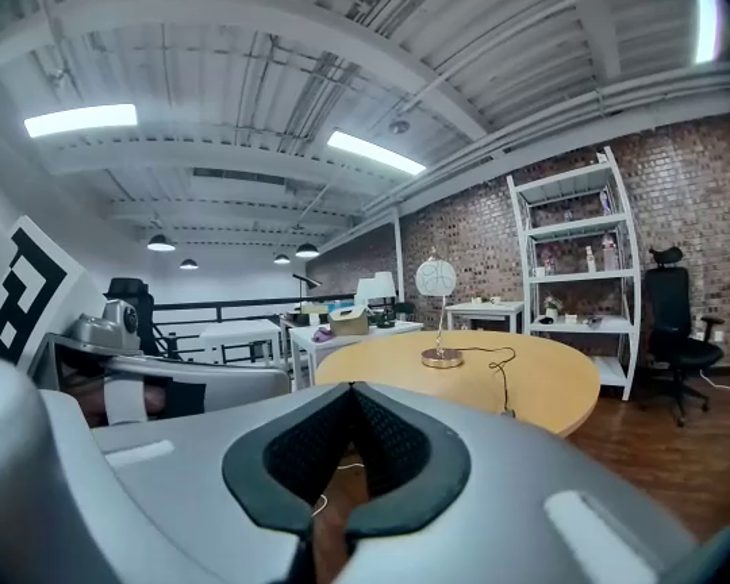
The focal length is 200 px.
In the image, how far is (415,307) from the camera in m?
3.601

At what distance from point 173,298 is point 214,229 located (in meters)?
2.061

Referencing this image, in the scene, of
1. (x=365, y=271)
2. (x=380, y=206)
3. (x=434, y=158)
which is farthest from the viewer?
(x=365, y=271)

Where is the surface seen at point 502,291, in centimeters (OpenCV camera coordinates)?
(175.2, 0.5, 236.3)

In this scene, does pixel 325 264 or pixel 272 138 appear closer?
pixel 272 138

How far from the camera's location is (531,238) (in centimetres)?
188.1

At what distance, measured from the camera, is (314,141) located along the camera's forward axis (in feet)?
7.346

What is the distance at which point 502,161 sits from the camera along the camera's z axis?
2.103m

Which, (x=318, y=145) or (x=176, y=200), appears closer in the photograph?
(x=318, y=145)

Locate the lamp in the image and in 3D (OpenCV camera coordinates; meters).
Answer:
(437, 277), at (0.225, -0.043, 0.617)

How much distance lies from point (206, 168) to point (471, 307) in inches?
154.56

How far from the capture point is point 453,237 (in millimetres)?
2897

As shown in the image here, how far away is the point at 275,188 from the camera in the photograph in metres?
2.756

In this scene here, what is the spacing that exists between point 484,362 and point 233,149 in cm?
326.9

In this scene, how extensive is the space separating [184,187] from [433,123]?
4.163 m

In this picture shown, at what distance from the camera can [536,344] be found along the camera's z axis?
741mm

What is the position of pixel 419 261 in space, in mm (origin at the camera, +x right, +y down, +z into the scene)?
(956, -524, 3479)

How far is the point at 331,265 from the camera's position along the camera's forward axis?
240.47 inches
